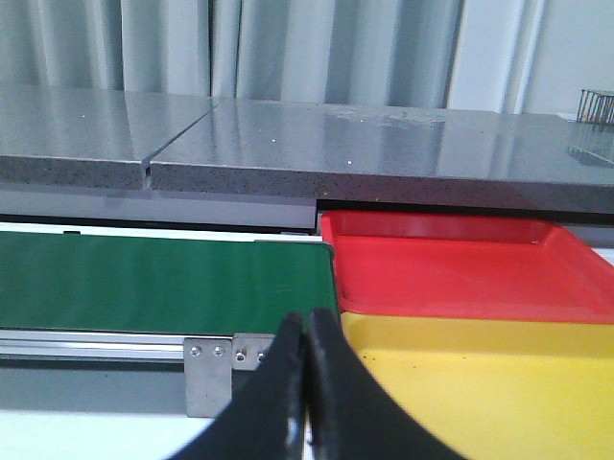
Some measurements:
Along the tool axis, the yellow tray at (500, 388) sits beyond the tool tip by 8.5 inches.
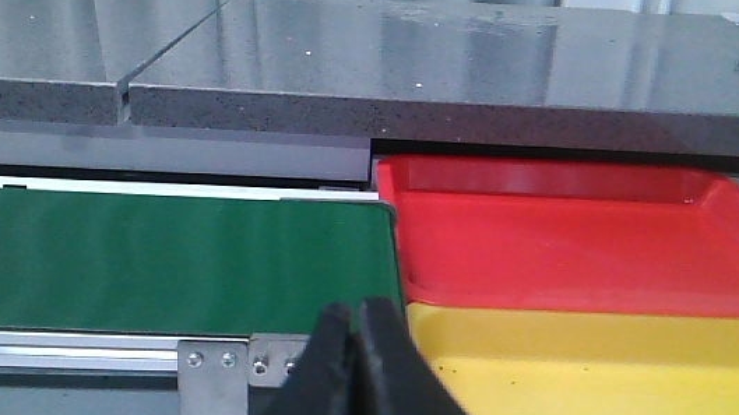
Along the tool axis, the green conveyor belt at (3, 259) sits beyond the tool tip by 9.3 inches.
